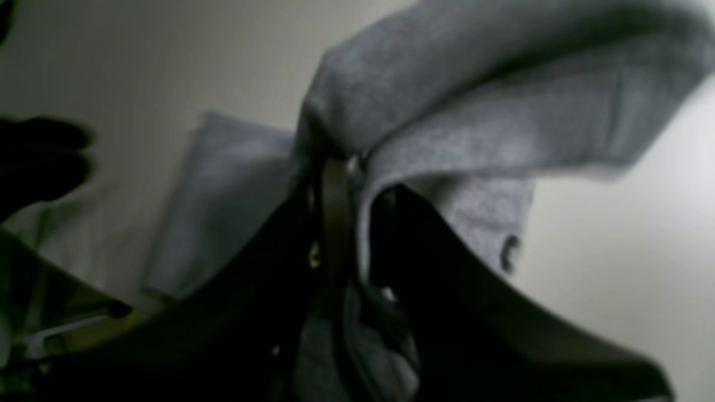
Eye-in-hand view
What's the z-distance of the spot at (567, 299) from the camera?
21.0 cm

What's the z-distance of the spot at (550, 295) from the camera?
21.2 cm

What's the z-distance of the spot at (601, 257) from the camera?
20.8 cm

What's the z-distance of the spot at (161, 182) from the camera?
26.5 cm

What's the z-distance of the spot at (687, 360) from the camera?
18.9 cm

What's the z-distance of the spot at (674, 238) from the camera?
20.0 cm

